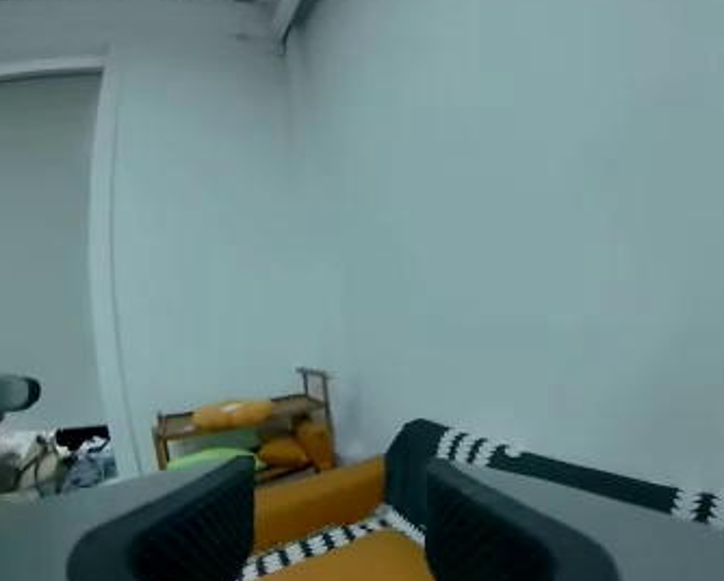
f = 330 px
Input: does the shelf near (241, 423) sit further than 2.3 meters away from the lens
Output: No
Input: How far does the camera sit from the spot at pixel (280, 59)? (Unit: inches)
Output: 67.2 inches
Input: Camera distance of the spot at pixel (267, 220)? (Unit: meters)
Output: 1.549 meters
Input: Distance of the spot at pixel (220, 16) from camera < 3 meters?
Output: Yes
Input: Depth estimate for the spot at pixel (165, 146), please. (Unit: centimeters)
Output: 135.3 centimeters
